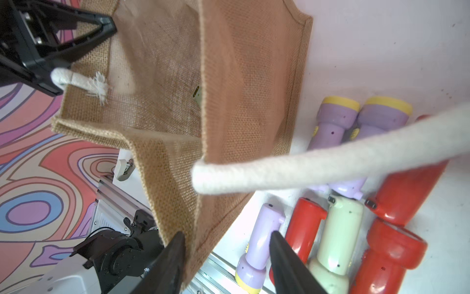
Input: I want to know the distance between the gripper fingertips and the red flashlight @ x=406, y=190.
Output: approx. 22.0cm
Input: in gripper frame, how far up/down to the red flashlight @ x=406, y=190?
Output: down by 3.6cm
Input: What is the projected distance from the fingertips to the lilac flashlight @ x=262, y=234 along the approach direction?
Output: approx. 10.9cm
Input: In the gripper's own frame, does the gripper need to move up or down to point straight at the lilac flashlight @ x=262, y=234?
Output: down
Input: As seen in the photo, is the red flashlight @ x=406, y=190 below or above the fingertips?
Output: above
